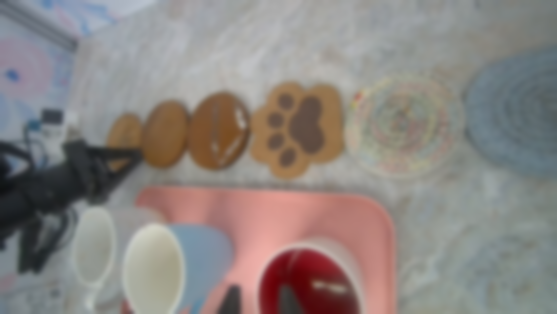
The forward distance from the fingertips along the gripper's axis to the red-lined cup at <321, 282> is 98mm.
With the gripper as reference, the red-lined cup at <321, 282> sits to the right.
